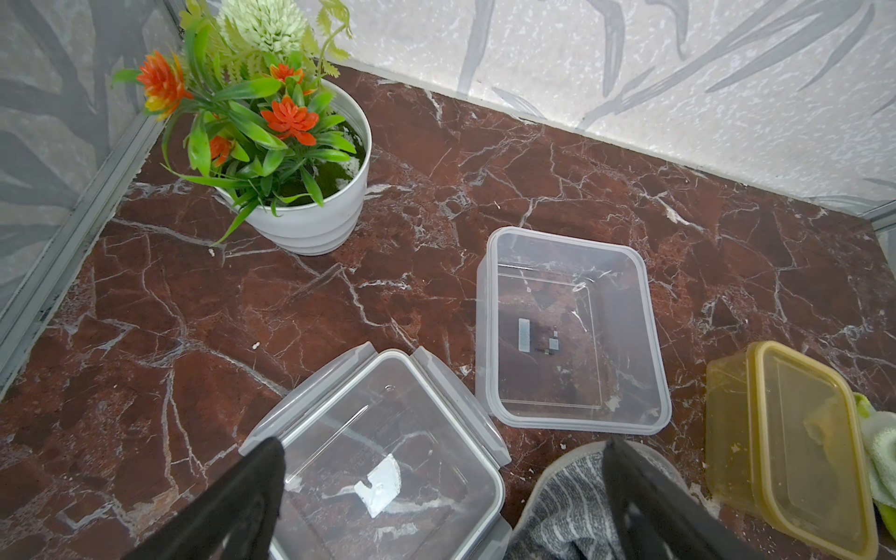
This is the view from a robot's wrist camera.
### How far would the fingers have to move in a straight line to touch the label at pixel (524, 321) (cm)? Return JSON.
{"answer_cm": 28.0}

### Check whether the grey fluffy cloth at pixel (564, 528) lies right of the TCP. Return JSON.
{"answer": true}

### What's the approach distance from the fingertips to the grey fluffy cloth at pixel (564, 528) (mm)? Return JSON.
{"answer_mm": 79}

